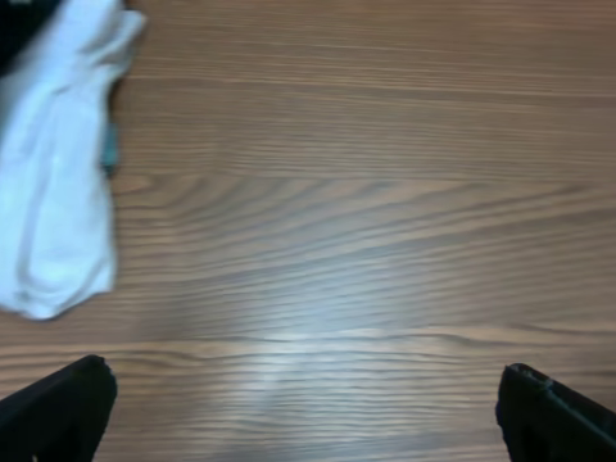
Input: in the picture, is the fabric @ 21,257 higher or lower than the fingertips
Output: higher
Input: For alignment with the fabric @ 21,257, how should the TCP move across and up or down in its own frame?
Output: left 17.1 cm, then down 5.0 cm
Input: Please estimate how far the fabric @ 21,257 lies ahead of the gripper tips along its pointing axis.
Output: roughly 14.5 cm
